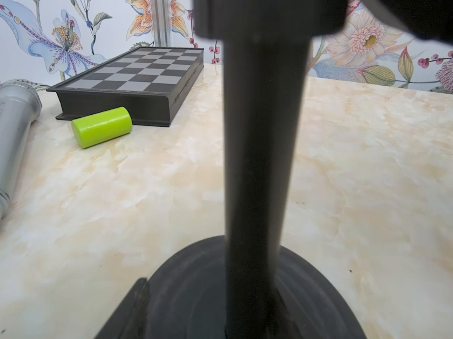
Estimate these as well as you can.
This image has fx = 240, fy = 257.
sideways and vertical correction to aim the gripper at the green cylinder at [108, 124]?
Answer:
111 millimeters to the left, 2 millimeters up
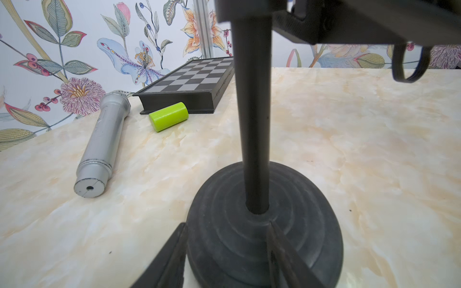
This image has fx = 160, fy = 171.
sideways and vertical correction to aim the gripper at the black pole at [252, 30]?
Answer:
8 millimeters to the right, 95 millimeters up
